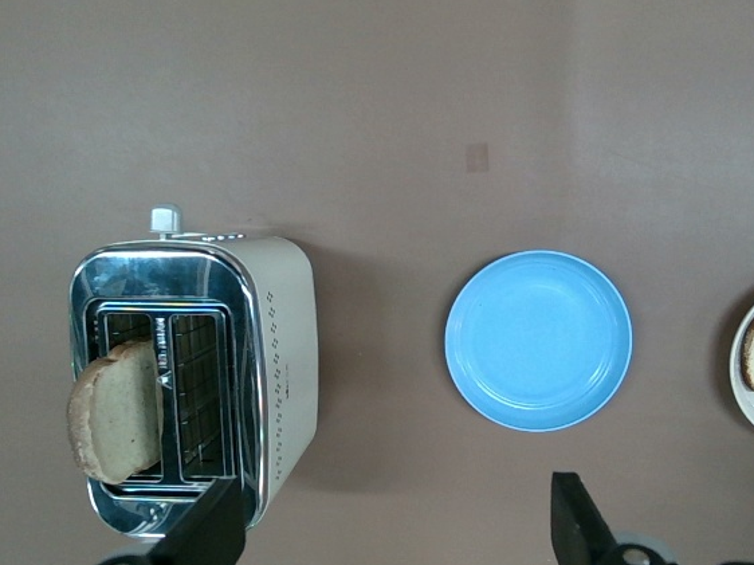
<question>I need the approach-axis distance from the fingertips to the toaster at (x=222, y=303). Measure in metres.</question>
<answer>Looks like 0.237 metres.</answer>
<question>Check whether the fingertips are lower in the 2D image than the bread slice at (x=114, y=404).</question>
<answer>Yes.</answer>
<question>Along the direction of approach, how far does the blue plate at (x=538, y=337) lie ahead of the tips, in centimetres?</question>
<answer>Roughly 40.4 centimetres.</answer>
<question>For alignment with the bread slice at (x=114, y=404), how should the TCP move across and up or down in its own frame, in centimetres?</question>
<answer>The gripper should go 23.2 centimetres to the left and 4.4 centimetres down.</answer>
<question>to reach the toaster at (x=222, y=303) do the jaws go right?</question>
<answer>No</answer>
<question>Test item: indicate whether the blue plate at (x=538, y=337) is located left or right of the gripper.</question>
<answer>Should be right.</answer>
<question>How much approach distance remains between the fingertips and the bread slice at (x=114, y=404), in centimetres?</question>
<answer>The bread slice at (x=114, y=404) is 22.3 centimetres ahead.</answer>
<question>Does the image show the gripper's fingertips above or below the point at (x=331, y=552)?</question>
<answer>The gripper's fingertips appear above the point at (x=331, y=552) in the image.</answer>
